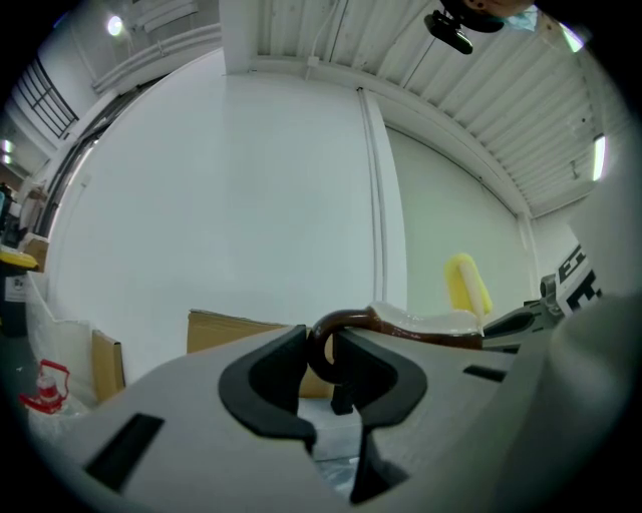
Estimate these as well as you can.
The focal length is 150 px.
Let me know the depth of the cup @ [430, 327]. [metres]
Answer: 0.089 metres
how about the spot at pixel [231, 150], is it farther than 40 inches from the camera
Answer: no
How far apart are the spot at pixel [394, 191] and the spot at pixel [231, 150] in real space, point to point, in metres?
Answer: 0.726 metres
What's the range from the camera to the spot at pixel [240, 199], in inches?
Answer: 18.4 inches
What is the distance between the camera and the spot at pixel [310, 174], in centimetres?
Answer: 55.8 centimetres
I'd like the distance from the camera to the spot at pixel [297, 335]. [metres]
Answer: 0.095 metres
